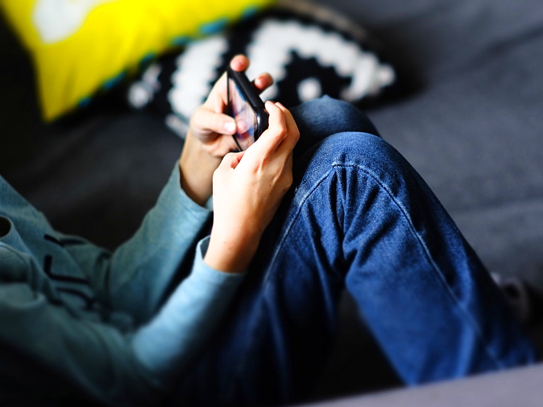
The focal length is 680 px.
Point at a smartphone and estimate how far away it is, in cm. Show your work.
Location: (245, 109)
Opposite edges: (235, 70), (252, 144)
Size in pixels = sqrt((252 - 235)^2 + (144 - 70)^2) = 76 px
Physical size: about 11.1 cm
Distance from the camera = focal length * physical size / size in pixels = 680 * 11.1 / 76 = 99.3 cm
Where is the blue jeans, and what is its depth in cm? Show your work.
Location: (363, 257)
Opposite edges: (174, 401), (449, 217)
Size in pixels = sqrt((449 - 174)^2 + (401 - 217)^2) = 331 px
Physical size: about 53.9 cm
Distance from the camera = focal length * physical size / size in pixels = 680 * 53.9 / 331 = 110.7 cm
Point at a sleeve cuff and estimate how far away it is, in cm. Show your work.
Location: (209, 270)
Opposite edges: (195, 254), (238, 283)
Size in pixels = sqrt((238 - 195)^2 + (283 - 254)^2) = 52 px
Physical size: about 8.1 cm
Distance from the camera = focal length * physical size / size in pixels = 680 * 8.1 / 52 = 105.9 cm
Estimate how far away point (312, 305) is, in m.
1.178
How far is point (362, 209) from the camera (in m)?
0.971
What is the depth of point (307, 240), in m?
1.024
